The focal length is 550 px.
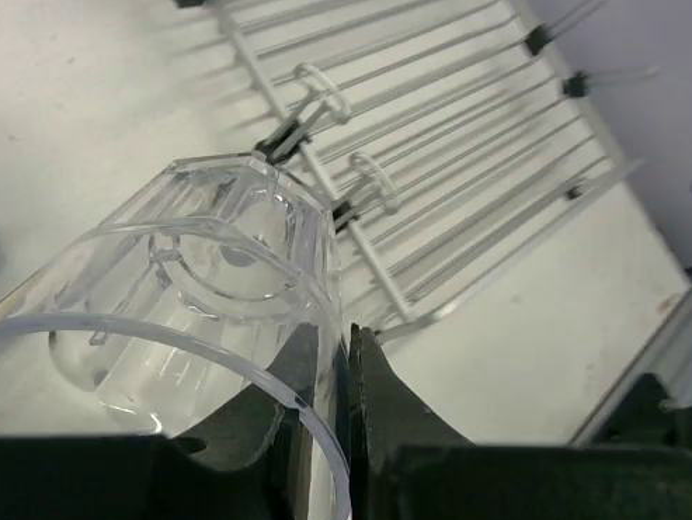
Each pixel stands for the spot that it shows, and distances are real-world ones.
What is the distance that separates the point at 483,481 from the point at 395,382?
0.07 metres

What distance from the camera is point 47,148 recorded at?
0.38 meters

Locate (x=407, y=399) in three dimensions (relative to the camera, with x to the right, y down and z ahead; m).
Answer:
(0.011, 0.024, 0.094)

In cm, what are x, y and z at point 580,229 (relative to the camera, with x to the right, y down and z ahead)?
(24.9, -3.2, 57.3)

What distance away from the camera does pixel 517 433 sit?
0.47m

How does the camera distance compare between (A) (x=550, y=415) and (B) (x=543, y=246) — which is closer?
(A) (x=550, y=415)

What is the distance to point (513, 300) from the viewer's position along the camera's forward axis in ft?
1.67

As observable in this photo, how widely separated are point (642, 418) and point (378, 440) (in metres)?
0.54

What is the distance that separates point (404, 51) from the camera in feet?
1.76

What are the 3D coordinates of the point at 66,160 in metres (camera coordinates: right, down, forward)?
(-0.191, -0.067, 0.378)

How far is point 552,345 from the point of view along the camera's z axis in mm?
514

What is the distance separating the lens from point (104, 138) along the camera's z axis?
1.288ft

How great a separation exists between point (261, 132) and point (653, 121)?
0.45m

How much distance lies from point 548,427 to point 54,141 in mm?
460

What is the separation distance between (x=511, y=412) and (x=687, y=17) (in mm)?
434

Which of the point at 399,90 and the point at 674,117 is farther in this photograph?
the point at 674,117

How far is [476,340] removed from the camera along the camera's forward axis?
479mm

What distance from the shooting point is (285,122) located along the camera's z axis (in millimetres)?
365

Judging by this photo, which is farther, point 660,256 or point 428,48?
point 660,256

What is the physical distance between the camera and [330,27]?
0.51 meters

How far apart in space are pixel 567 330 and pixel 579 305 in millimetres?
34

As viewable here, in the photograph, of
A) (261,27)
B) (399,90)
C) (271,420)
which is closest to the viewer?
(271,420)

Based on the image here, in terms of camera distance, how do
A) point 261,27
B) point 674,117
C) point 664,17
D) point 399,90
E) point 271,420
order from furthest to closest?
point 674,117, point 664,17, point 399,90, point 261,27, point 271,420
